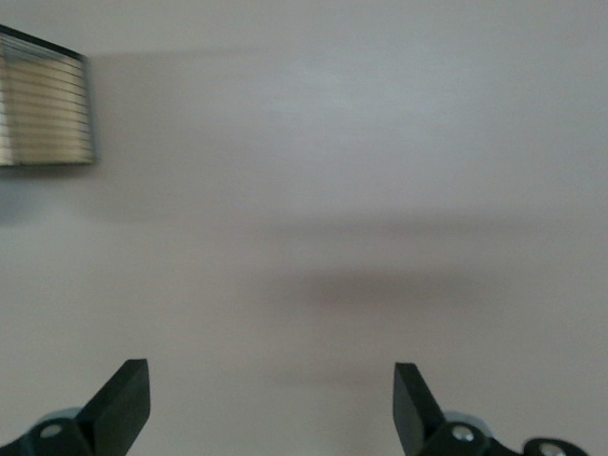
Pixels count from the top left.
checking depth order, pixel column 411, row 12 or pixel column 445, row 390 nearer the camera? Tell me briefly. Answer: Pixel column 411, row 12 sits closer.
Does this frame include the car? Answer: no
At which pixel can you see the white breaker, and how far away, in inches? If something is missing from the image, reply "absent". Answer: absent
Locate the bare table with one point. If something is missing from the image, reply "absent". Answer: column 367, row 176
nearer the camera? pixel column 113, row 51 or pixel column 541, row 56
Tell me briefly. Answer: Closer: pixel column 541, row 56
